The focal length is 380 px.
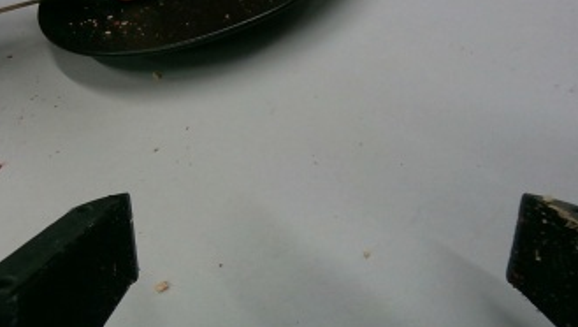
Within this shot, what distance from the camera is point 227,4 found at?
21.1 centimetres

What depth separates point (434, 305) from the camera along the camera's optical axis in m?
0.107

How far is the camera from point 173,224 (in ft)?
0.466

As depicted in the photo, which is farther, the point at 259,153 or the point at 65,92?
the point at 65,92

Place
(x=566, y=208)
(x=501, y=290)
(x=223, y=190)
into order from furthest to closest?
(x=223, y=190) → (x=501, y=290) → (x=566, y=208)

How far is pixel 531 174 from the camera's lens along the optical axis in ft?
0.415

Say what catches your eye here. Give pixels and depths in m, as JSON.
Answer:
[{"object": "plate", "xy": [204, 11], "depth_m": 0.212}]

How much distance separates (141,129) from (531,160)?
0.527 feet

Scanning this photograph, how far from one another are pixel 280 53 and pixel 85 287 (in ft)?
0.495

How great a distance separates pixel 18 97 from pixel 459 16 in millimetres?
243

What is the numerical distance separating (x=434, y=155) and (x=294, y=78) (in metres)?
0.075

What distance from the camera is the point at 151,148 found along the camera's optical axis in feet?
0.556

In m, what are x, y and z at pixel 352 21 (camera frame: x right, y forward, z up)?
(0.033, 0.199, 0.073)

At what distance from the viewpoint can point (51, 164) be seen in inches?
6.94

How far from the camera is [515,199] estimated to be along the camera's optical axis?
0.401 feet

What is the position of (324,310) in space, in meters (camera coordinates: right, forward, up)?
(0.010, 0.112, -0.044)

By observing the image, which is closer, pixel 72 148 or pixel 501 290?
pixel 501 290

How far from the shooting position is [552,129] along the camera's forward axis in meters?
0.136
